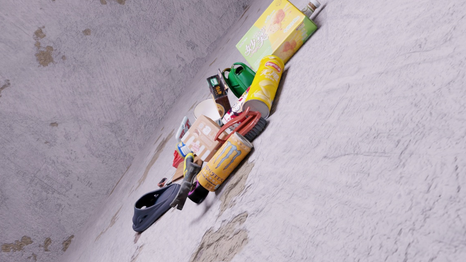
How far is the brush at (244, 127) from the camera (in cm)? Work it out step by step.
Opposite edges: (220, 142), (260, 113)
Physical span across the line of sight ~ 12.3 cm
Apparent span = sqrt((260 - 220)**2 + (142 - 113)**2) = 49 px
Focal length ~ 380 px
Distance from the camera = focal length * physical span / apparent span = 380 * 12.3 / 49 = 95.4 cm
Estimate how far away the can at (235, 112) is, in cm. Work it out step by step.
Opposite edges: (250, 87), (221, 120)
Physical span across the line of sight ~ 12.4 cm
Apparent span = sqrt((250 - 221)**2 + (120 - 87)**2) = 44 px
Distance from the camera = focal length * physical span / apparent span = 380 * 12.4 / 44 = 107.1 cm
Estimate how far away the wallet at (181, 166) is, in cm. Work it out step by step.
Opposite edges: (170, 180), (201, 160)
Physical span across the line of sight ~ 11.8 cm
Apparent span = sqrt((201 - 170)**2 + (180 - 160)**2) = 37 px
Distance from the camera = focal length * physical span / apparent span = 380 * 11.8 / 37 = 121.2 cm
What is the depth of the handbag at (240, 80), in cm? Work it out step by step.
Opposite edges: (224, 69), (246, 90)
Physical span across the line of sight ~ 9.4 cm
Apparent span = sqrt((246 - 224)**2 + (90 - 69)**2) = 30 px
Distance from the camera = focal length * physical span / apparent span = 380 * 9.4 / 30 = 119.1 cm
